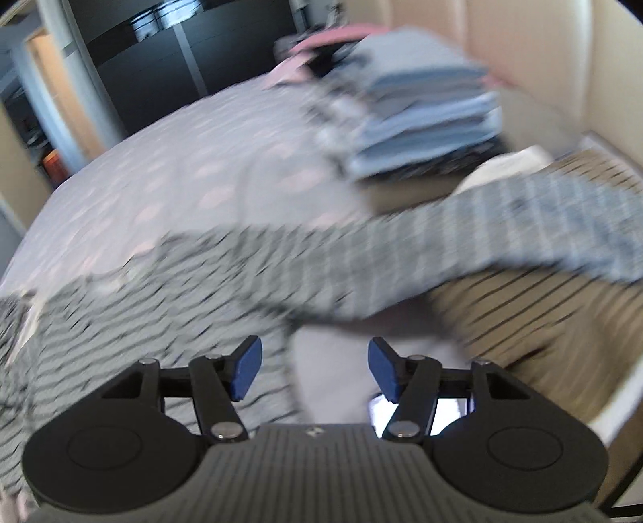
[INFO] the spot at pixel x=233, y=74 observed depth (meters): 1.808
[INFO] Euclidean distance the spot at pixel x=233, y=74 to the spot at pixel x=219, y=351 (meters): 2.200
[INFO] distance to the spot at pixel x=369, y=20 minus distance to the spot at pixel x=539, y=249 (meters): 0.857
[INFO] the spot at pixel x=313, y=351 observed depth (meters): 0.306
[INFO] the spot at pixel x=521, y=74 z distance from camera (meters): 0.582
